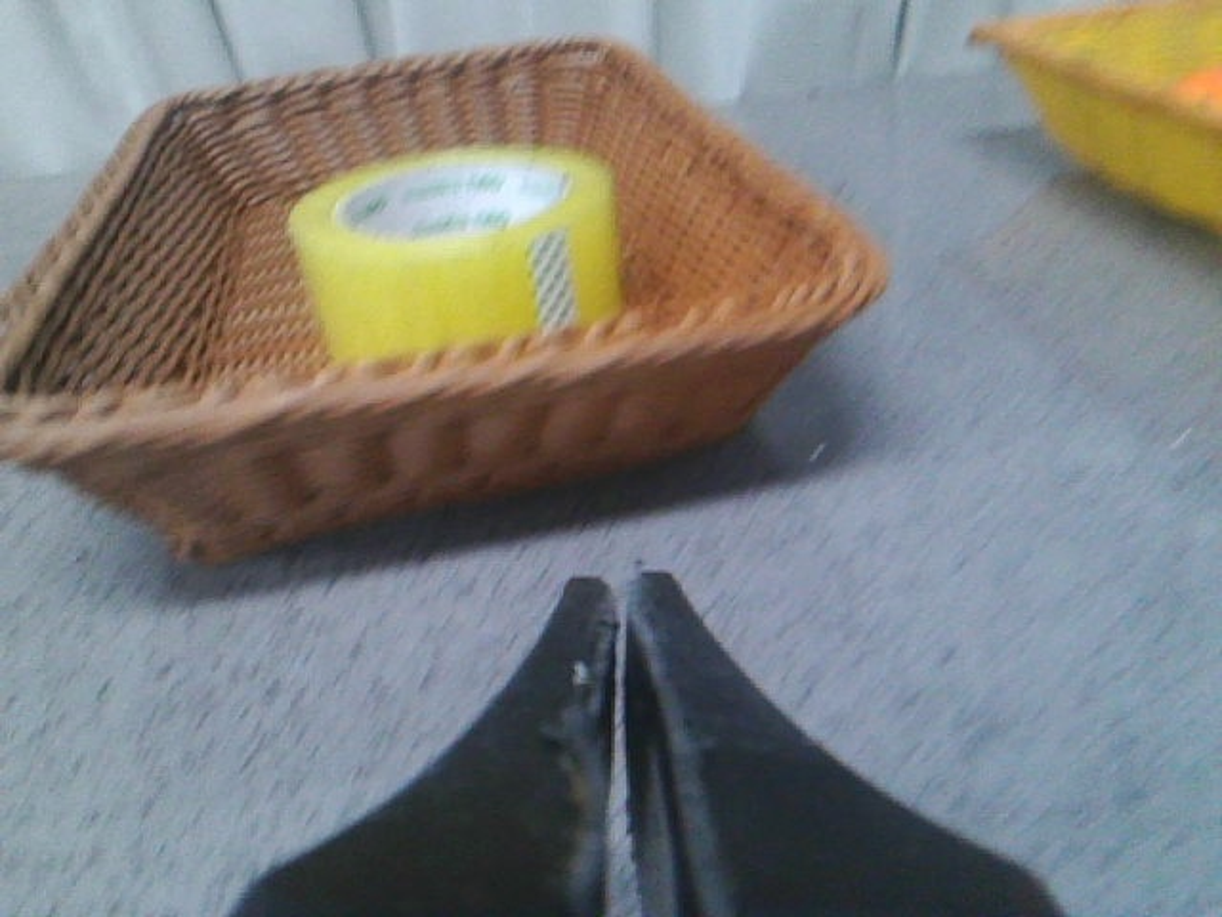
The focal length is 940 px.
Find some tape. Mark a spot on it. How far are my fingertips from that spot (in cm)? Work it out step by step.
Where the fingertips would meet: pixel (609, 687), depth ≈ 11.6 cm
Tape: pixel (478, 243), depth ≈ 28.2 cm
Ahead = object depth - fingertip depth = 28.2 - 11.6 = 16.6 cm
Right of the fingertips ≈ -4.0 cm
Down from the fingertips ≈ -8.6 cm
Straight-line distance = √(ahead² + right² + down²) = √(16.6² + (-4.0)² + (-8.6)²) = 19.1 cm
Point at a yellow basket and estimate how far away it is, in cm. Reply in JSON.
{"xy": [1100, 71], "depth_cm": 39.1}
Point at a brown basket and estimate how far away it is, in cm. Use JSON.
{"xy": [260, 419], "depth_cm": 21.2}
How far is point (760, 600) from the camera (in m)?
0.241
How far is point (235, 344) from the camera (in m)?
0.356
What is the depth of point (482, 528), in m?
0.273
